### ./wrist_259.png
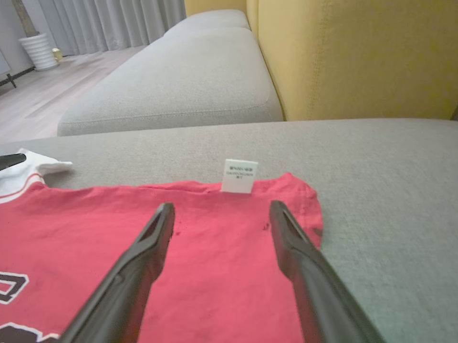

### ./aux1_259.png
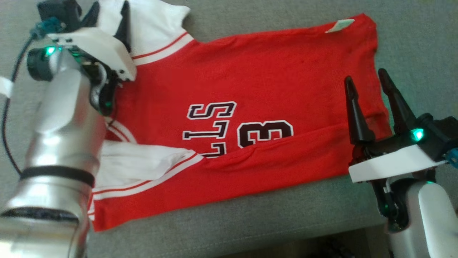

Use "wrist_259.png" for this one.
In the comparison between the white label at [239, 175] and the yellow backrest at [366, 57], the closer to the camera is the white label.
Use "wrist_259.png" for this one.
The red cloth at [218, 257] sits one hundred seventy-six millimetres from the camera.
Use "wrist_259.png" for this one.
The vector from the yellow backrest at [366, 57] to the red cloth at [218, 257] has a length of four hundred fourteen millimetres.
